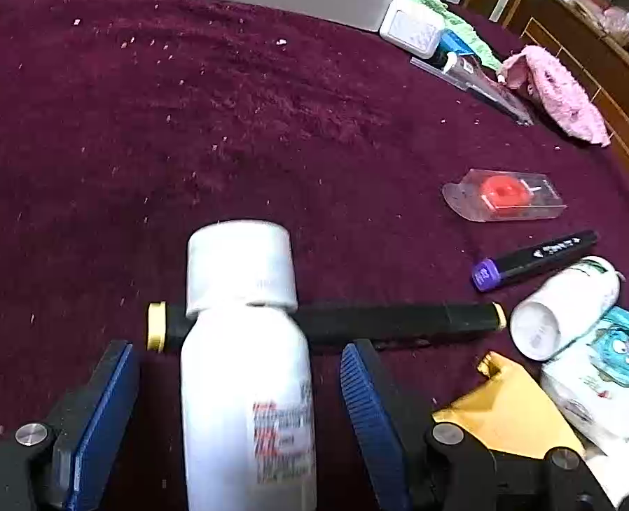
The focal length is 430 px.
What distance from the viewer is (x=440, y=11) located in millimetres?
392

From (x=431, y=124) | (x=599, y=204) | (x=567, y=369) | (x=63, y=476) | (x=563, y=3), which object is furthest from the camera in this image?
(x=563, y=3)

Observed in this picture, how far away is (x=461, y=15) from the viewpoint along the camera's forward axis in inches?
18.43

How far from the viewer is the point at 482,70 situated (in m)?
0.357

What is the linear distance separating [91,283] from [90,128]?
0.080 meters

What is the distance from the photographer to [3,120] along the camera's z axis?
0.490ft

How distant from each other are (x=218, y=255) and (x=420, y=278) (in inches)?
4.20

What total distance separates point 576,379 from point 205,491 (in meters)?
0.152

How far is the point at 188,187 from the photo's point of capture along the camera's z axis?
16.6 centimetres

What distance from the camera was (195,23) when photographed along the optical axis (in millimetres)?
244

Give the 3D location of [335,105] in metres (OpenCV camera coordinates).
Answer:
(0.014, -0.086, 0.238)

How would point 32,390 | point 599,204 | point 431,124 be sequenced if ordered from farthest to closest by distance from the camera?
point 599,204 → point 431,124 → point 32,390

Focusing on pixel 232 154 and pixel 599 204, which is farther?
pixel 599 204

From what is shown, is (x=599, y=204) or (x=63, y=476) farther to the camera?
(x=599, y=204)

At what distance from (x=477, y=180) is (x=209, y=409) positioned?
196 millimetres

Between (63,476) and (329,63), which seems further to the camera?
(329,63)

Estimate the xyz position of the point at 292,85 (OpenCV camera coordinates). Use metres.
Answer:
(-0.010, -0.099, 0.236)

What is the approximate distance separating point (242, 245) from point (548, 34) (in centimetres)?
126.6

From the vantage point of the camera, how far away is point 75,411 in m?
0.076

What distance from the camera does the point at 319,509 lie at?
4.53 inches

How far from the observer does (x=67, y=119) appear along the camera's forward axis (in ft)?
0.537

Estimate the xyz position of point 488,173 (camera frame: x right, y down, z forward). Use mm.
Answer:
(103, -46, 233)

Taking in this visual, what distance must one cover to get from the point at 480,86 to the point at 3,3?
0.375 meters
